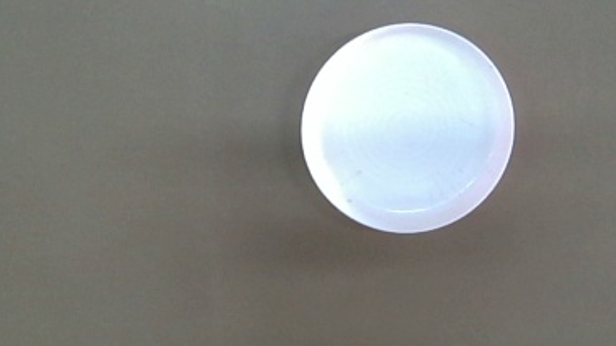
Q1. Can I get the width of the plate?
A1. About 18.5 cm, judging by the image.

